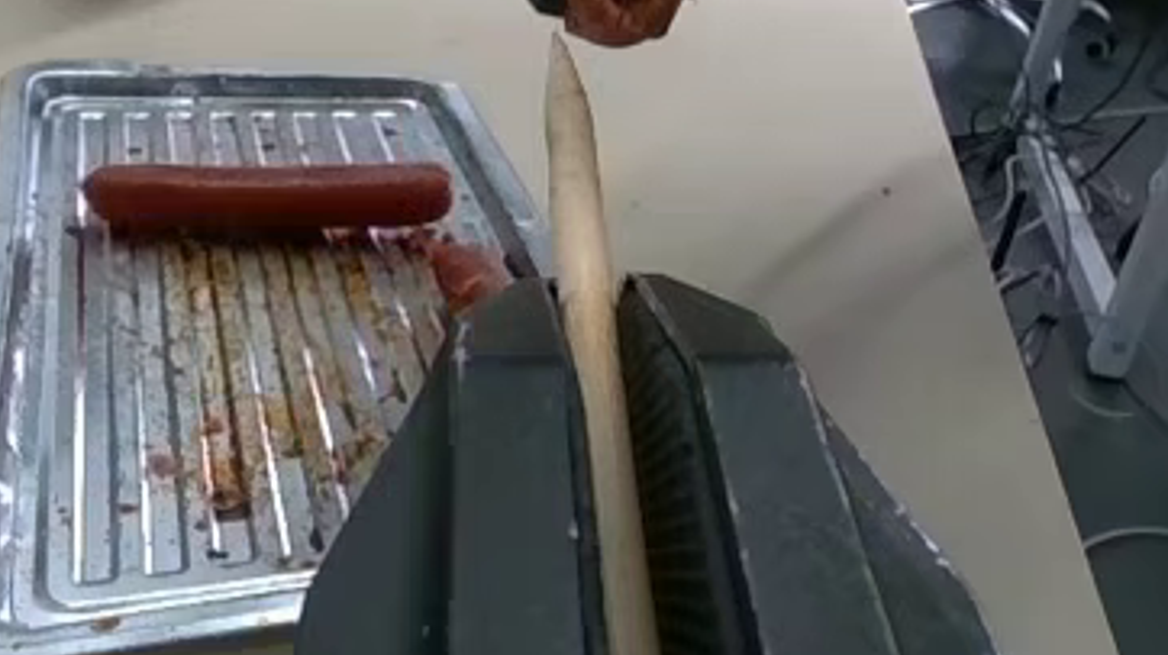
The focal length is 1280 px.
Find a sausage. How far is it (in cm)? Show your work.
Location: (146, 198)
Endpoints: (88, 200), (450, 200)
Span in pixels = 450 - 88 = 362 px
True span ≈ 9.3 cm
Distance = focal length · true span / span in pixels = 1280 · 9.3 / 362 = 32.9 cm
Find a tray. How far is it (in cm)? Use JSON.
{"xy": [172, 417], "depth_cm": 26.6}
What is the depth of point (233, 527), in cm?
24.1
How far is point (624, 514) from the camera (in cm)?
7.7
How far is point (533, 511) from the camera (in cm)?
6.7
